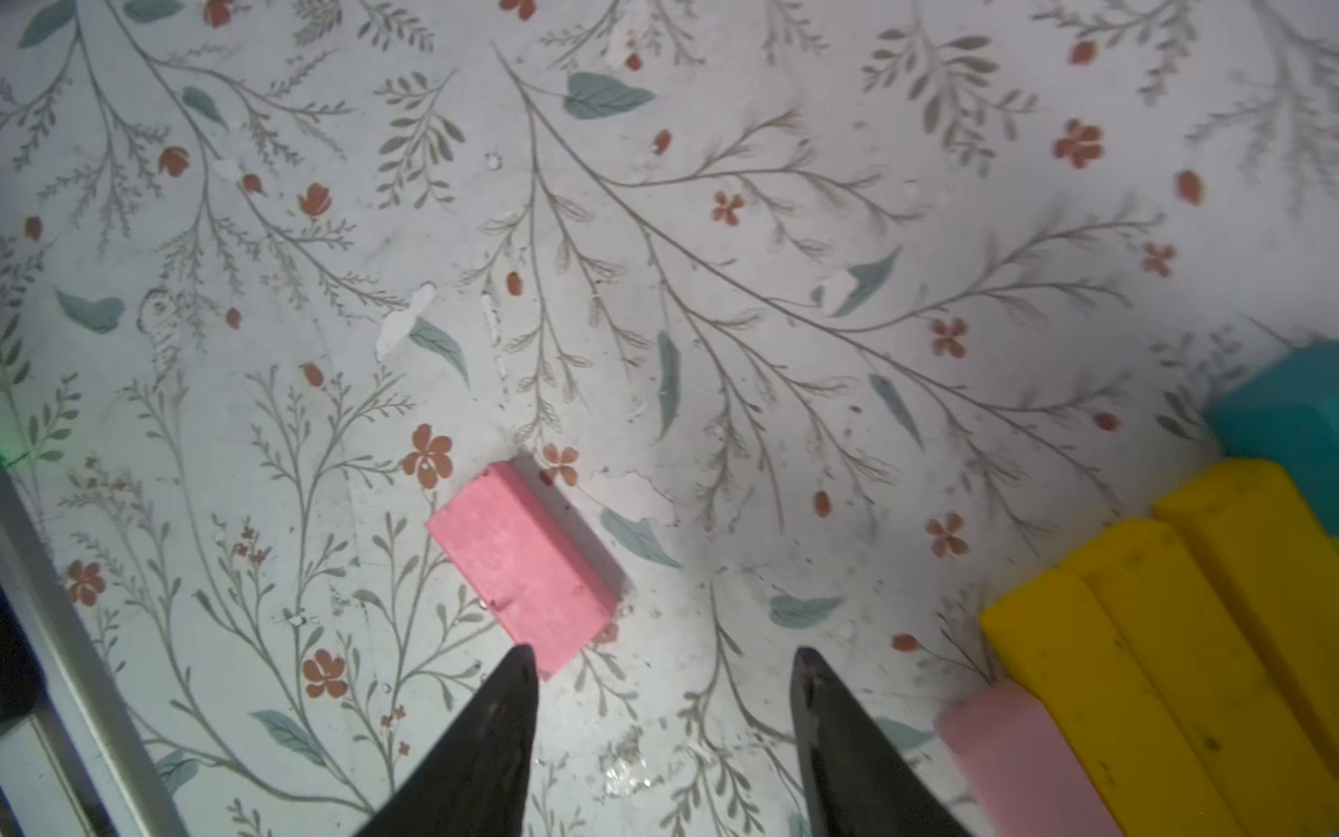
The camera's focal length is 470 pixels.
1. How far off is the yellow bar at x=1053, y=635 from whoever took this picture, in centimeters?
Around 14.1cm.
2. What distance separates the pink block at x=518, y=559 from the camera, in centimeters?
Around 14.6cm.
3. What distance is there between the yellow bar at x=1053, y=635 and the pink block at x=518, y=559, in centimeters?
Around 16.4cm.
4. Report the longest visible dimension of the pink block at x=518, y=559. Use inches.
Around 2.3in.
